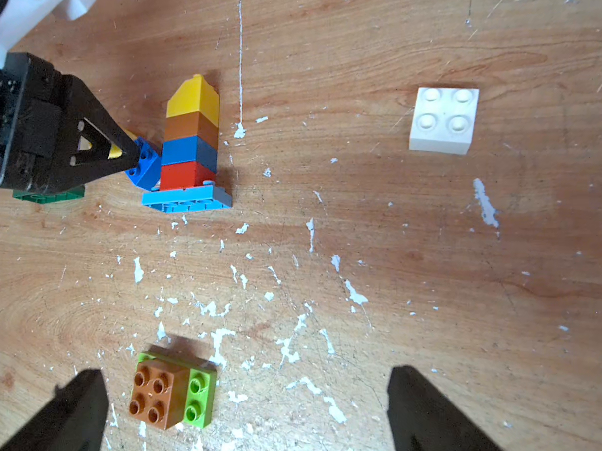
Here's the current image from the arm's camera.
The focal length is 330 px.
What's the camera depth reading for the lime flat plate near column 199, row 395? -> Approximately 9.0 in.
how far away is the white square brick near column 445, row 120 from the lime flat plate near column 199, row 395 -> Approximately 9.0 in.
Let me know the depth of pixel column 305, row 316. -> Approximately 9.1 in.
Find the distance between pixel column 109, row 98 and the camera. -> Approximately 12.6 in.
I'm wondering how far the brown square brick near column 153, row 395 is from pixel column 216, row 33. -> Approximately 11.3 in.
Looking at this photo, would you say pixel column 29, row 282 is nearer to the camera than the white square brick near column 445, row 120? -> No.
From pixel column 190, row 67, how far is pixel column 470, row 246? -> Approximately 10.5 in.
